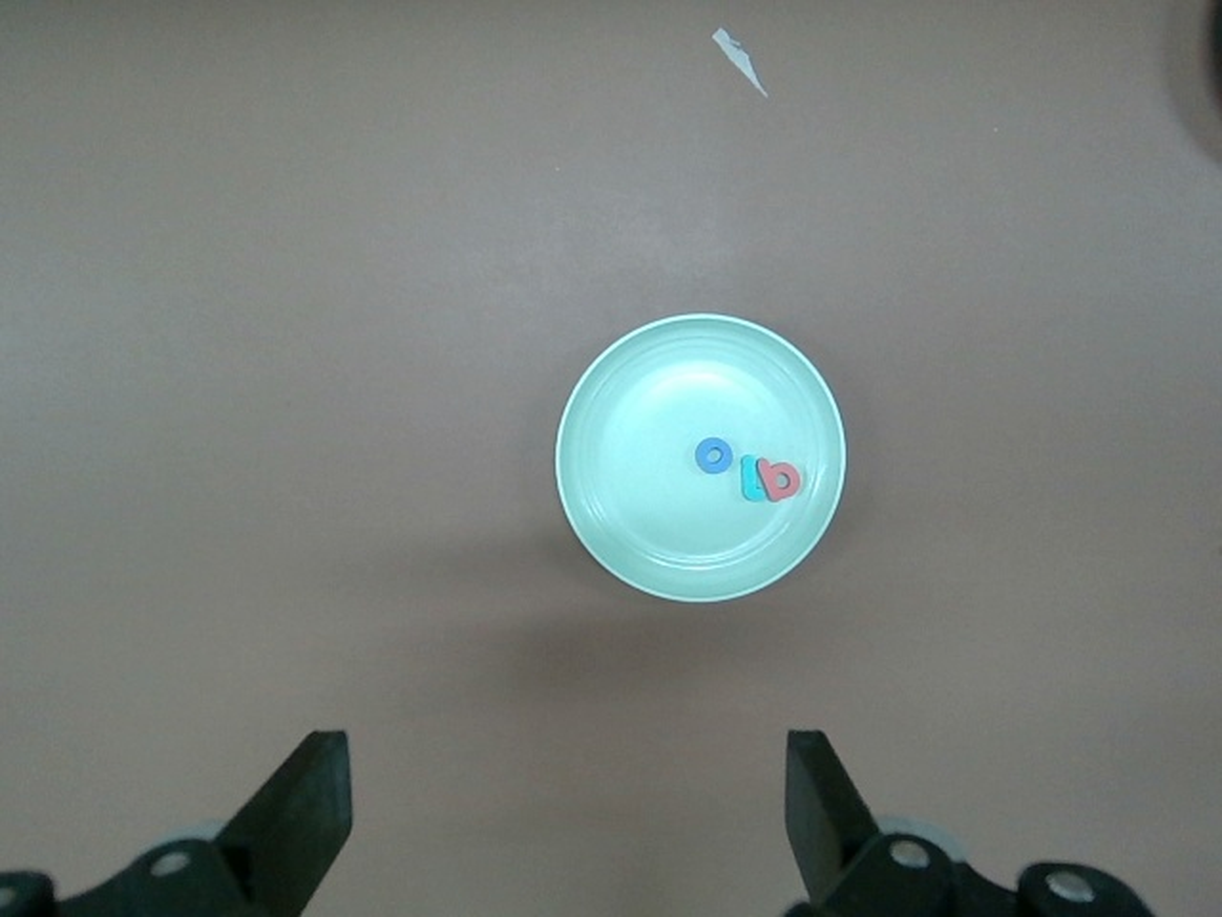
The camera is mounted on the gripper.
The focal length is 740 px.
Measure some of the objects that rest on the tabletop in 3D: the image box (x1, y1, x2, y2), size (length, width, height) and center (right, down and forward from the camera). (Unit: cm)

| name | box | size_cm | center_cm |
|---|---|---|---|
| mint green plate | [556, 315, 846, 602] | [19.2, 19.1, 2.2] | [6.1, 0.1, 51.7] |

